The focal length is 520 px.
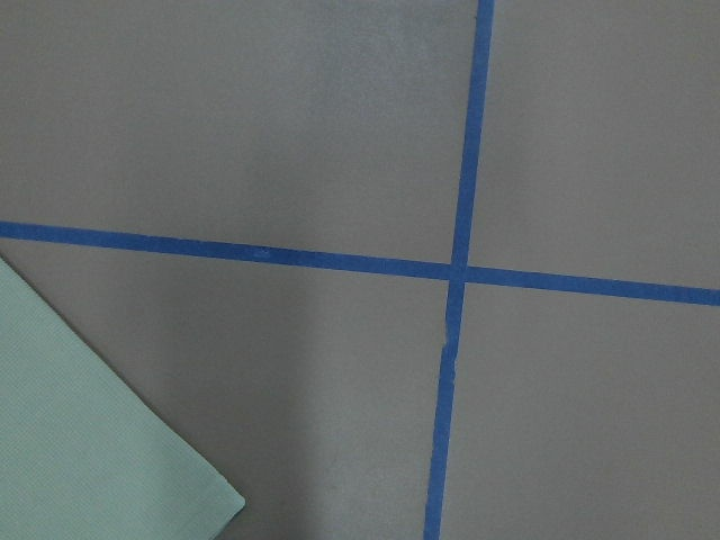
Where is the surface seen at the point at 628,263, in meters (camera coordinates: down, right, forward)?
(-0.003, 0.164, 0.320)

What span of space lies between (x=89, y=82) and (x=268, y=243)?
14.6 centimetres

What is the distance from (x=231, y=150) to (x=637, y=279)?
26.2 cm

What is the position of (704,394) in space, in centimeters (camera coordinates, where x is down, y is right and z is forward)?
(7.8, 21.3, 32.2)

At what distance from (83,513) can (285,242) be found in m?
0.207

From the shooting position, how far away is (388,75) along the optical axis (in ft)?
1.042

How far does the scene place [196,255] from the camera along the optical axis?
0.317 metres

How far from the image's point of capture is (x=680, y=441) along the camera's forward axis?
1.058 ft

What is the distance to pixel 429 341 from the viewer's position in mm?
320

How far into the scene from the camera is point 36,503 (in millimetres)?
317

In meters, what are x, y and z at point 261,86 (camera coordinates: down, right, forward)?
(-0.111, -0.061, 0.317)

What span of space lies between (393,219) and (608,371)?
163mm

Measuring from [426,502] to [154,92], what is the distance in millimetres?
301

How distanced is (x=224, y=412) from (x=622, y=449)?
0.811 feet

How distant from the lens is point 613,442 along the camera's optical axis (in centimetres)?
32.2

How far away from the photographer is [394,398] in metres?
0.320

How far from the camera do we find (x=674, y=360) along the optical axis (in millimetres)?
322

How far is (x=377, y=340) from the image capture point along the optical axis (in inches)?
12.57
